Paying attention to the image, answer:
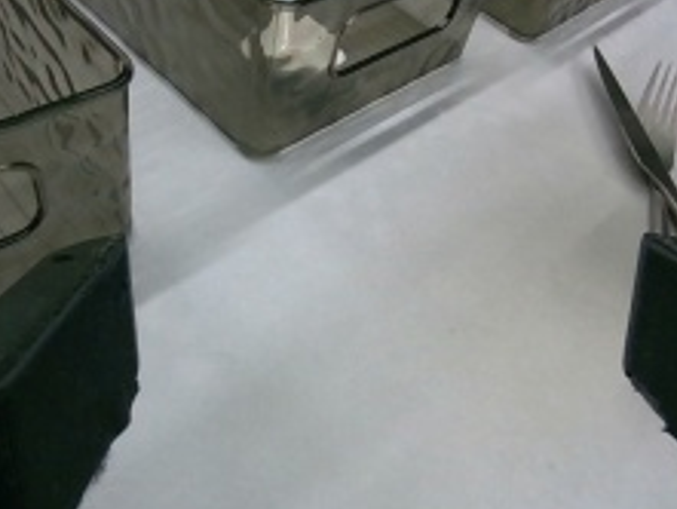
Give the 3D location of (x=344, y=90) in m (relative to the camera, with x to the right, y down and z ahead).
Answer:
(0.003, -0.072, 0.288)

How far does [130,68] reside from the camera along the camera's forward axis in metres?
0.186

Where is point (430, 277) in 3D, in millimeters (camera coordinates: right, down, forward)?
(36, 9, 261)

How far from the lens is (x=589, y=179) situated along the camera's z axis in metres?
0.317

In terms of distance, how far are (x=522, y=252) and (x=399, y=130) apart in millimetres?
82

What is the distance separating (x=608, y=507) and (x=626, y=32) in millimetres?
307

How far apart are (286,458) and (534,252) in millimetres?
138

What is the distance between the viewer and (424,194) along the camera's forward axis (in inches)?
11.35

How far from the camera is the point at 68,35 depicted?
0.208m

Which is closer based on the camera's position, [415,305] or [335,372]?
[335,372]

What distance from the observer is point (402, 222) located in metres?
0.276

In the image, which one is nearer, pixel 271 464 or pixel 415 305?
pixel 271 464

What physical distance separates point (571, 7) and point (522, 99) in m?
0.087

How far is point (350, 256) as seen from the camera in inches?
10.24

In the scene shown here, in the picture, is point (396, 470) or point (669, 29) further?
point (669, 29)

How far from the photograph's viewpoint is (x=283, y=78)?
249 millimetres

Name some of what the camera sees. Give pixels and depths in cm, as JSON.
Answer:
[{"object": "fork", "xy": [663, 102], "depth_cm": 37.0}]

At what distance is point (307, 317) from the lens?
9.43 inches
